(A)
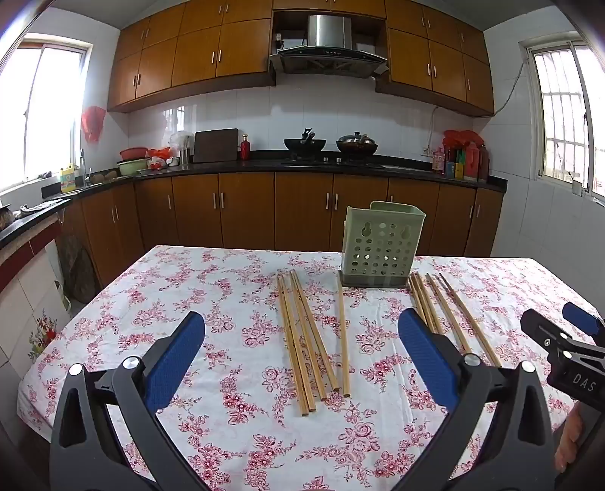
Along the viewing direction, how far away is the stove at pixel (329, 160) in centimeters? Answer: 157.7 cm
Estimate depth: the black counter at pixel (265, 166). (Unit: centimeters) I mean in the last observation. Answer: 140.7 cm
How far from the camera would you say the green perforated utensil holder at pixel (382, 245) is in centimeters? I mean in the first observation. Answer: 36.6 cm
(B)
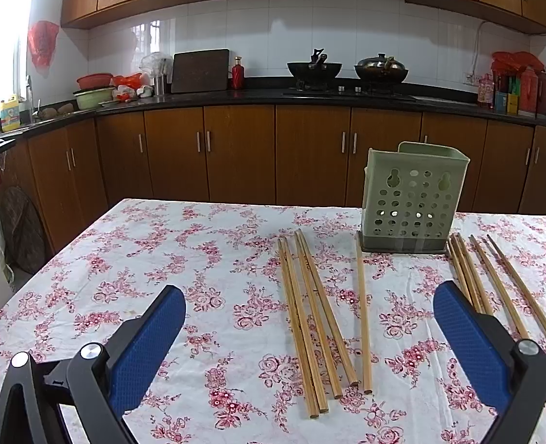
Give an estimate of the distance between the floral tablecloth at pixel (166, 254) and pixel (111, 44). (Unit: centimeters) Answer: 234.3 cm
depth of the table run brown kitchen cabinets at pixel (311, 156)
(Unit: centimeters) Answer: 147.9 cm
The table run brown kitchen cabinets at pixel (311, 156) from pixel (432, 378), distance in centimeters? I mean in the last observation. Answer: 135.9 cm
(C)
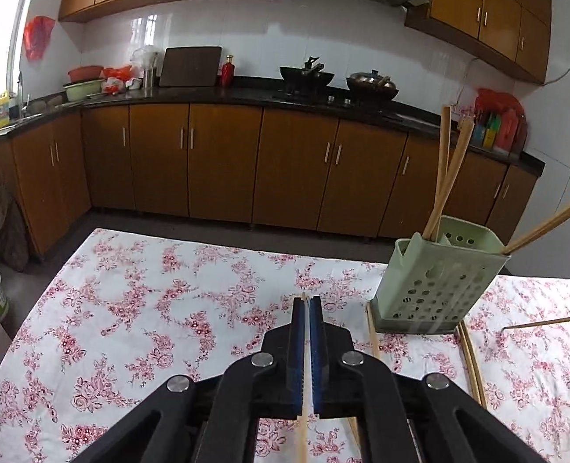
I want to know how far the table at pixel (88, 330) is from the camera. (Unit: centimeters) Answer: 23.5 cm
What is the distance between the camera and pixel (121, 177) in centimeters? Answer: 138.2 cm
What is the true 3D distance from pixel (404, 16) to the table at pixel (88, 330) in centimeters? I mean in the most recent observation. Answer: 217.1 cm
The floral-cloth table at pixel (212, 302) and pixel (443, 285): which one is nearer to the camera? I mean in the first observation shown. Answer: The floral-cloth table at pixel (212, 302)
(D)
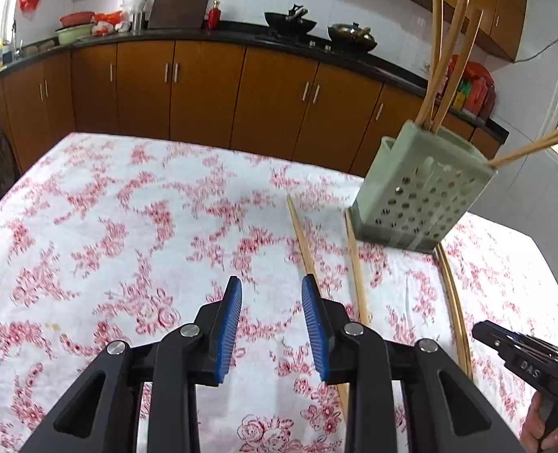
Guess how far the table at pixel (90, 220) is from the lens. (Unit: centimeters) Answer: 19.5 cm
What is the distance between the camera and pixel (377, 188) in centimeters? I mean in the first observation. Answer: 144.4 cm
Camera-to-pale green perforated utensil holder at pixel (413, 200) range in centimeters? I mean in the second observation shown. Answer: 34.6 cm
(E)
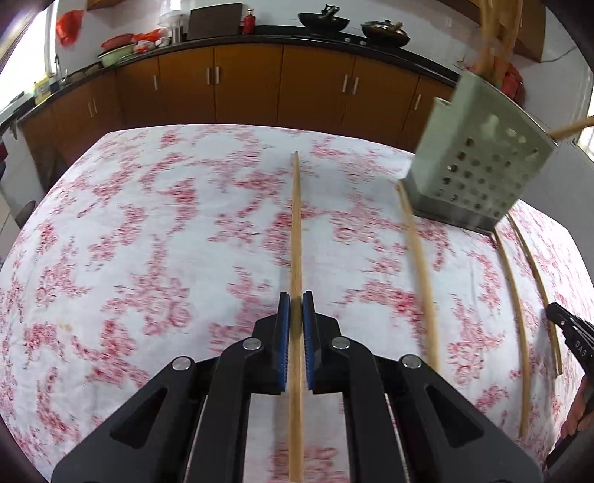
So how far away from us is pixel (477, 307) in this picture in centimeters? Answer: 13.6 cm
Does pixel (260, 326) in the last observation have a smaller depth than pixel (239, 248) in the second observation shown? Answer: Yes
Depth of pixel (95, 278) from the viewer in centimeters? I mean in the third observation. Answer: 30.2 cm
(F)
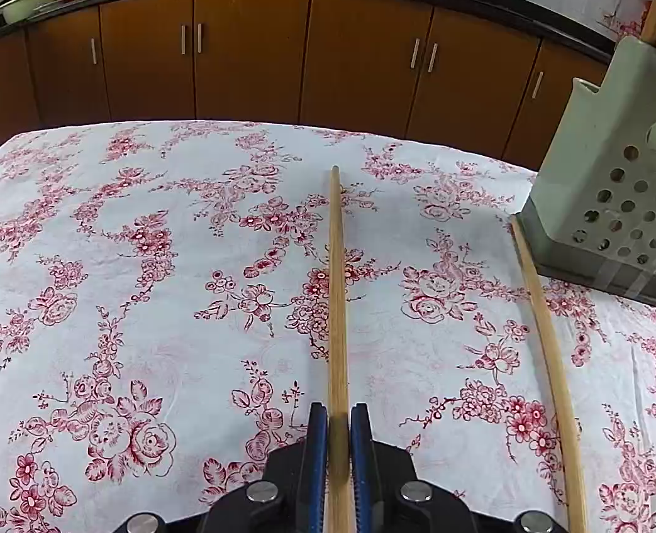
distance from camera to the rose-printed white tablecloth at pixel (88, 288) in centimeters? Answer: 15.5 cm
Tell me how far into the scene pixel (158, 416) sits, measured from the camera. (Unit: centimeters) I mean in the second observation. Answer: 18.4 cm
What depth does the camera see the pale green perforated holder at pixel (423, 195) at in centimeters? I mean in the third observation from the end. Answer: 22.2 cm
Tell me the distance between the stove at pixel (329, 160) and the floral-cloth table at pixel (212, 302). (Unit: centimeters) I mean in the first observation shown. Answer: 145.7 cm
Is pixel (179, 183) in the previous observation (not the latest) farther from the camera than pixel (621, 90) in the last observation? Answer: Yes
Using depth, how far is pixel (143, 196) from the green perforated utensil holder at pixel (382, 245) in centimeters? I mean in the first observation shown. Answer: 176.9 cm
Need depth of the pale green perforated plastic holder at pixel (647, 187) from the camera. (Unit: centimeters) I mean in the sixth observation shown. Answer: 14.6 cm
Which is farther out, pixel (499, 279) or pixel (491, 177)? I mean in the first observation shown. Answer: Pixel (491, 177)
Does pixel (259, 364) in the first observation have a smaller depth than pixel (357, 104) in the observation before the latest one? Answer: Yes
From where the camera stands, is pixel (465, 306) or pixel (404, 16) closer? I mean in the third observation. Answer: Pixel (465, 306)
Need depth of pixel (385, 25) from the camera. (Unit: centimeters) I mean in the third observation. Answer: 134.5 cm
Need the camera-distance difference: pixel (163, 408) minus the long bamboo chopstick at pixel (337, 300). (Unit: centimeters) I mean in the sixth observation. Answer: -4.2 cm
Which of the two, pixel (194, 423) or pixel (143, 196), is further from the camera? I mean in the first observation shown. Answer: Pixel (143, 196)
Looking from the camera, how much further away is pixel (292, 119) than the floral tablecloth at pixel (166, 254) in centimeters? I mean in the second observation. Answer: 101.1 cm
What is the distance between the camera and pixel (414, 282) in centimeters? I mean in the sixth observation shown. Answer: 17.8 cm
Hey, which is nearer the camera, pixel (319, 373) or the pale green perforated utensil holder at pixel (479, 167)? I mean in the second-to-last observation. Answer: Pixel (319, 373)
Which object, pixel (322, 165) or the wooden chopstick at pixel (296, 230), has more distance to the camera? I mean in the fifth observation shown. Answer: Pixel (322, 165)
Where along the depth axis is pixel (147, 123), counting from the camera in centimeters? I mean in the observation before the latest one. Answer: 115.4 cm
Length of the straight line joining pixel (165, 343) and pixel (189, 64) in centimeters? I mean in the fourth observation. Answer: 135.6 cm
